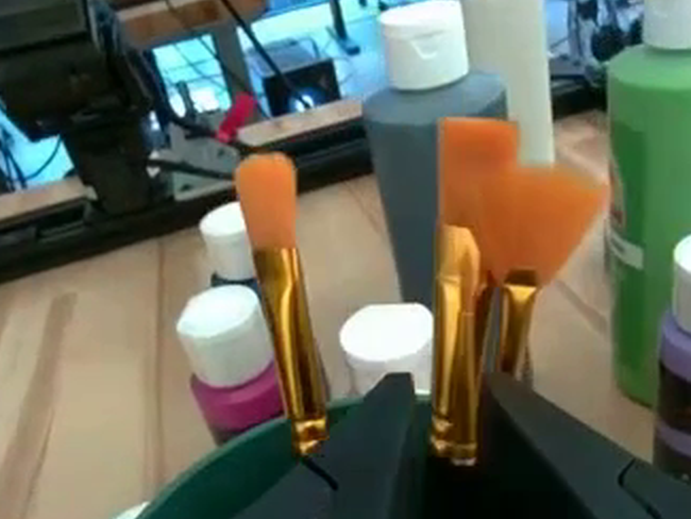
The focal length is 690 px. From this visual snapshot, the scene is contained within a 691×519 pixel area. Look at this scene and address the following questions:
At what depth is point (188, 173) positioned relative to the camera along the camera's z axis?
0.522 metres

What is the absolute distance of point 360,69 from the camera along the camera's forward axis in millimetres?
3400

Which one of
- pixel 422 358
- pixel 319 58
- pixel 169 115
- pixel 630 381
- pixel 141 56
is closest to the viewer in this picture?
pixel 422 358

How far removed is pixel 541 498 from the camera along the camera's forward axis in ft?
0.256

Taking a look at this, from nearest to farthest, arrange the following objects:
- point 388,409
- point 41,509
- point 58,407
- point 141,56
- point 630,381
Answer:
point 388,409 → point 630,381 → point 41,509 → point 58,407 → point 141,56

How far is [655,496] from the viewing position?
64 millimetres

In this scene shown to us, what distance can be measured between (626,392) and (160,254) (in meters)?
0.325

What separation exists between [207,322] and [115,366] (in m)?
0.190

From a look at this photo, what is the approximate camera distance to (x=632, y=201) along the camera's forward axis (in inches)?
9.00

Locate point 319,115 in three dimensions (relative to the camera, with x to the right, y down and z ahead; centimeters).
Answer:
(-2.2, -13.1, 64.3)

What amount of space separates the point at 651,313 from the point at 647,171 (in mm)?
57

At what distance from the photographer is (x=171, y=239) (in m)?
0.502

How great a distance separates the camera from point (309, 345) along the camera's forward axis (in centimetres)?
12.2

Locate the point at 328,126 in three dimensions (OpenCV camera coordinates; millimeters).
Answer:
(-13, -107, 567)

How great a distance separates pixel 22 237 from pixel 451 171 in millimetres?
468

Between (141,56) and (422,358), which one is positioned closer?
(422,358)

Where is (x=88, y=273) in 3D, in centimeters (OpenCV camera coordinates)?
(-17.4, 1.0, 48.4)

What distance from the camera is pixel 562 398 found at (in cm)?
28.6

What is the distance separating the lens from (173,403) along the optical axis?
1.125 feet

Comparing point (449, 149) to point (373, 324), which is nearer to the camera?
point (449, 149)

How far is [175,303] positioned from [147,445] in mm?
120

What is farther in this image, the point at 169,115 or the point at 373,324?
the point at 169,115
